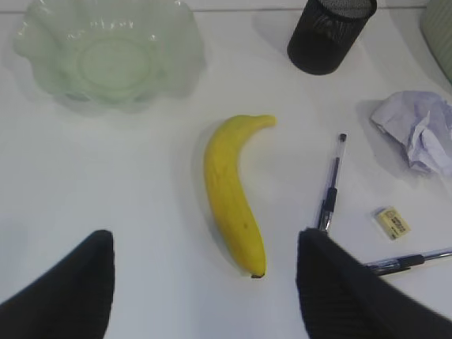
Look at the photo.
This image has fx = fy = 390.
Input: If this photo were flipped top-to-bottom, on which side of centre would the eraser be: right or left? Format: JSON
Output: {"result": "right"}
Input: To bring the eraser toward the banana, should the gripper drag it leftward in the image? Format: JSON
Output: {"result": "yes"}
